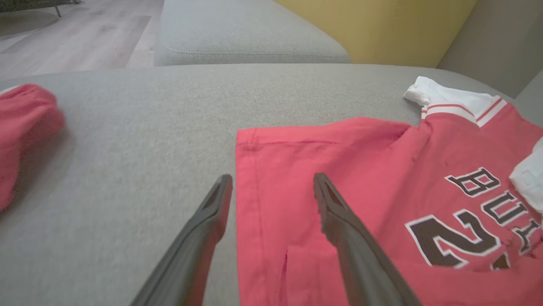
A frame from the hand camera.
In camera coordinates, point (308, 62) has a depth of 582 millimeters.
The depth at point (226, 266) is 128 millimeters.
Between point (482, 188) and point (241, 89), the one more in the foreground is point (482, 188).
The distance from the camera to point (467, 103) is 288 millimeters.
From the lens, point (351, 193) is about 164 millimeters away.
Point (350, 51) appears at a camera distance of 689 millimeters.
The actual distance between point (226, 266) and point (467, 103) is close to 380 millimeters.
